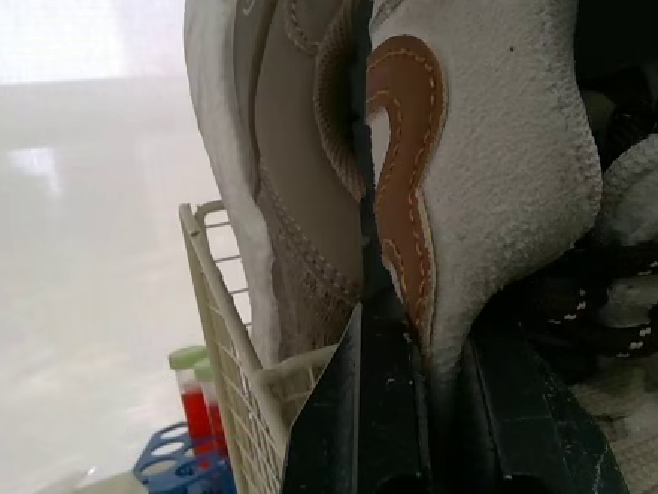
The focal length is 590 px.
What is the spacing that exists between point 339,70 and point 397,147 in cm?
5.7

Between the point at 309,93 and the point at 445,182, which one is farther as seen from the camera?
the point at 309,93

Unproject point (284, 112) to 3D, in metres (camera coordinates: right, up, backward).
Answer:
(-0.010, 0.030, -0.135)

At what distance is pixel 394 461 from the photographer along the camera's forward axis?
6.0cm

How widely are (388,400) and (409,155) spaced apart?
33mm

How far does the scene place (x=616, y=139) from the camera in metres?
0.081

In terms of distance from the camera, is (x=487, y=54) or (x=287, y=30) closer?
(x=487, y=54)

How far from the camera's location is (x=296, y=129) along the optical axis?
0.442 ft

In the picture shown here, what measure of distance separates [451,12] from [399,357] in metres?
0.045

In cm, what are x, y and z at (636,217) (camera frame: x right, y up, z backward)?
(3.7, 0.4, -6.8)

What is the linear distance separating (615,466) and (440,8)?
60mm

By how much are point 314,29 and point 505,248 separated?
8.2 centimetres

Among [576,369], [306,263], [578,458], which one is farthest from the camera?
[306,263]

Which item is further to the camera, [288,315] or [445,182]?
[288,315]

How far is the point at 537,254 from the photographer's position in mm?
68

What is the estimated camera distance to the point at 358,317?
0.253 feet

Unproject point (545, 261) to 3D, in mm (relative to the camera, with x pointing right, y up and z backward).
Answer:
(27, -2, -70)

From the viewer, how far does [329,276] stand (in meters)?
0.130

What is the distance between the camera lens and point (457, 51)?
7.4 cm

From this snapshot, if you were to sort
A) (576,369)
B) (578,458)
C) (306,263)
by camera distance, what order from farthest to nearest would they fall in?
(306,263)
(576,369)
(578,458)

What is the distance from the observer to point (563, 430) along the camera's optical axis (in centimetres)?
6.1

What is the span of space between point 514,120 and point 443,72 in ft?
0.045

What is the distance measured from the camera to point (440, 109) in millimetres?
75
